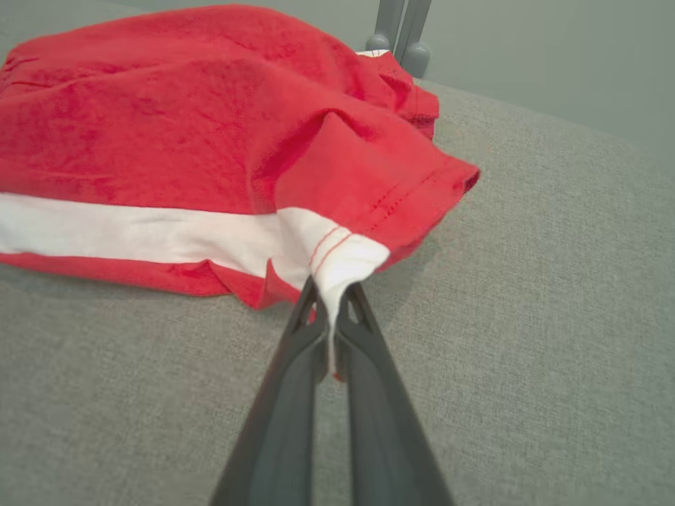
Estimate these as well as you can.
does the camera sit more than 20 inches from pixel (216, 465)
No.

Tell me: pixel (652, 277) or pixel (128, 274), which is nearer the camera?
Of pixel (652, 277) and pixel (128, 274), nearest the camera position is pixel (128, 274).

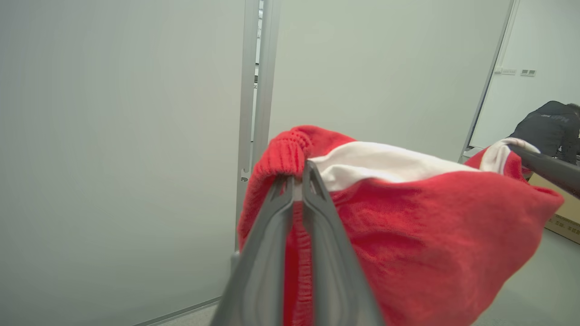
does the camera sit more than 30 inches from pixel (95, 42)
No.

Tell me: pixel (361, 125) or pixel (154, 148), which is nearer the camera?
Of pixel (361, 125) and pixel (154, 148), nearest the camera position is pixel (154, 148).

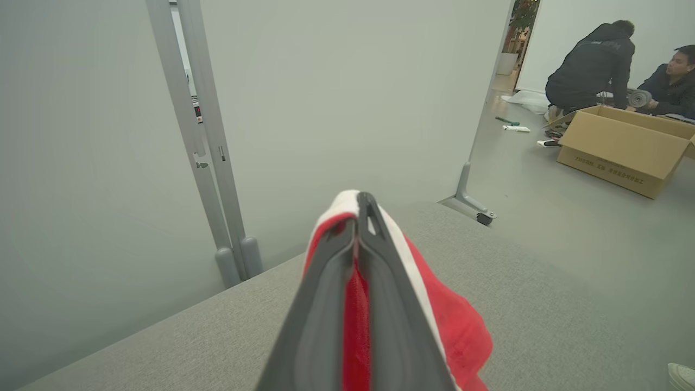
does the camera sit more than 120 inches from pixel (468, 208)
No.

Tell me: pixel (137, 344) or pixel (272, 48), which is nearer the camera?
Of pixel (137, 344) and pixel (272, 48), nearest the camera position is pixel (137, 344).

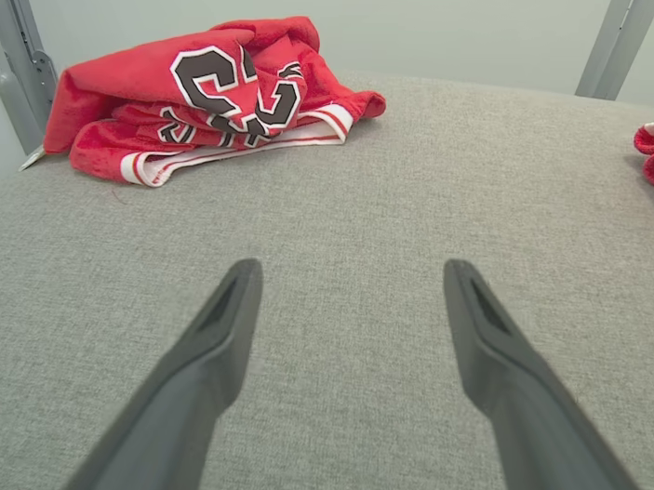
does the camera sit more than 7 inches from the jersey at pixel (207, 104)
Yes.

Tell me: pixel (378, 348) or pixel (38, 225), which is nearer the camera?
Of pixel (378, 348) and pixel (38, 225), nearest the camera position is pixel (378, 348).

